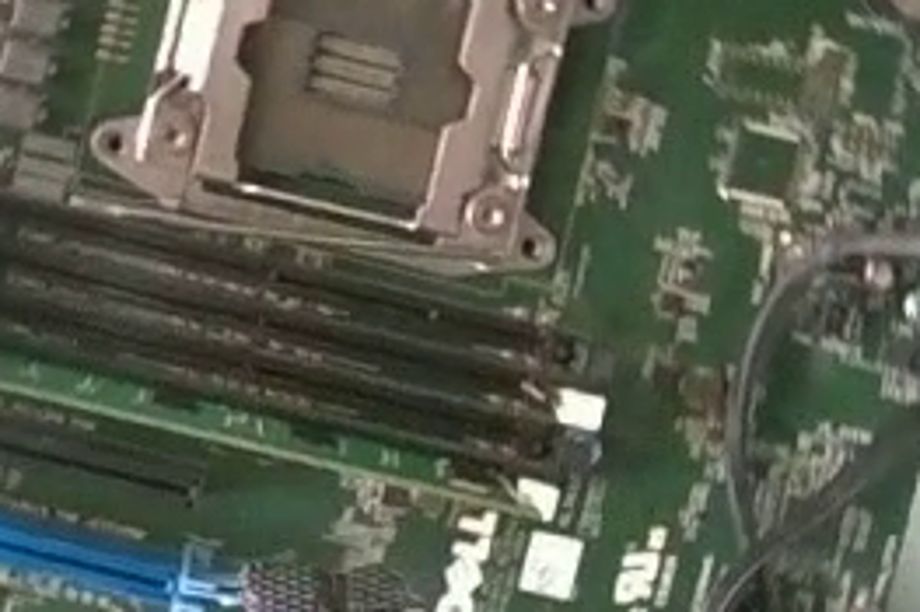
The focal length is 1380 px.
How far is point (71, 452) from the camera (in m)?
0.29
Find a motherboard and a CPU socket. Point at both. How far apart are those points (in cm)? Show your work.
Motherboard: pixel (260, 85), depth ≈ 29.8 cm
CPU socket: pixel (362, 43), depth ≈ 30.0 cm
Gap across the image ≈ 2.4 cm
Depth gap = 30.0 − 29.8 = 0.2 cm
Straight-line distance = √(gap across the image² + depth gap²) = √(2.4² + 0.2²) = 2.4 cm
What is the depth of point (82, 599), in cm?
30.1
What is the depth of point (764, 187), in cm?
30.3
